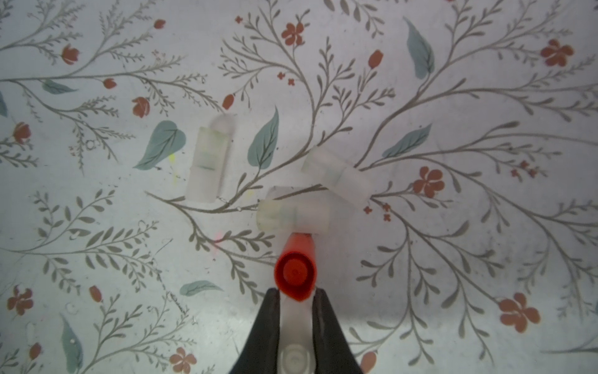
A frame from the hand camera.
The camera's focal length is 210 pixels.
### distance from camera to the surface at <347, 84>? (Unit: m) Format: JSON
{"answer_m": 0.115}

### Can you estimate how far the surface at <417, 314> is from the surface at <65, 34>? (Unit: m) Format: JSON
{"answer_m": 0.254}

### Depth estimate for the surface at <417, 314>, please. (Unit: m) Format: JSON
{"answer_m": 0.110}

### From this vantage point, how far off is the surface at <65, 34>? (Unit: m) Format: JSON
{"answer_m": 0.127}

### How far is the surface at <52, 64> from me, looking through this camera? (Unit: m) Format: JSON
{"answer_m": 0.127}

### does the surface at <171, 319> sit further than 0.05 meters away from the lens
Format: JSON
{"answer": true}

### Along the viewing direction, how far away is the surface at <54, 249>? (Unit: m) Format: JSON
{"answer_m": 0.124}

